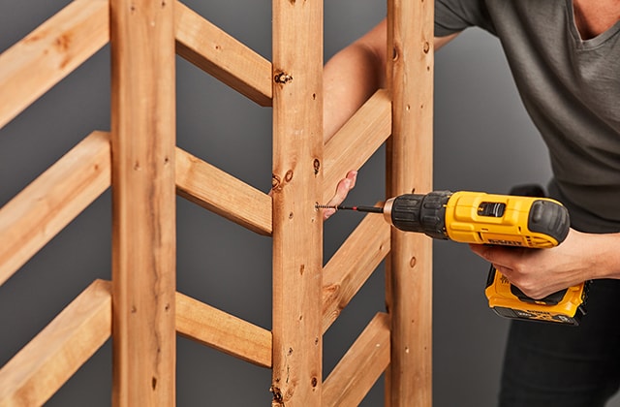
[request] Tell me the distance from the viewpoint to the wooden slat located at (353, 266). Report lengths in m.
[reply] 1.54m
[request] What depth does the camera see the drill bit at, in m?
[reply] 1.44m
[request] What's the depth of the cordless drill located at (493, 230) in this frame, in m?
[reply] 1.32m
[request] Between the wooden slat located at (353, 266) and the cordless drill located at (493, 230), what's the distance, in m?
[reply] 0.26m
